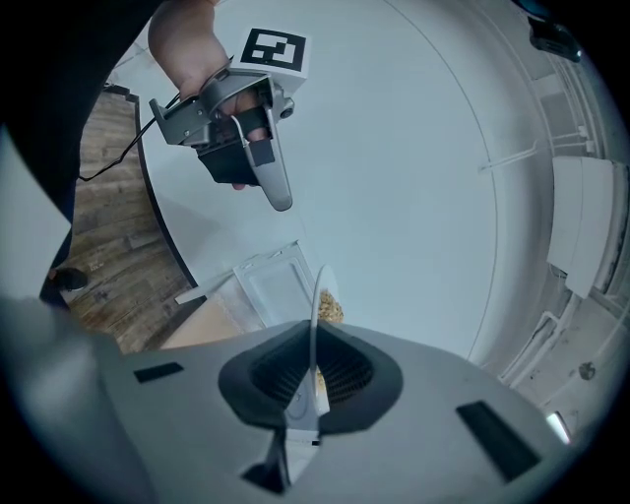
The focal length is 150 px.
Q1. Who is nearer to the camera, the point at (186, 239) or the point at (428, 236)?
A1. Between the point at (428, 236) and the point at (186, 239), the nearer to the camera turns out to be the point at (428, 236).

Q2. Which is closer to where the photo was taken from, the point at (193, 334) or the point at (185, 298)?
A2. Looking at the point at (193, 334) and the point at (185, 298), the camera sits closer to the point at (193, 334).

Q3. Estimate the true distance between the point at (186, 239) and the point at (193, 334).
A3. A string stretched from the point at (186, 239) to the point at (193, 334) would measure 800 mm.

Q4. Please tell me the depth of the point at (282, 139) as seen from the camera.
A4. Measured from the camera, the point at (282, 139) is 578 mm away.

Q5. Where along the depth axis is the point at (249, 241), counting from the camera?
A5. The camera's distance to the point at (249, 241) comes out to 758 mm.

Q6. What's the camera's distance to the point at (383, 325)?
A6. From the viewpoint of this photo, the point at (383, 325) is 860 mm away.

Q7. how far is the point at (282, 139) from the point at (383, 325) in real life
A7. The distance of the point at (383, 325) from the point at (282, 139) is about 1195 mm.

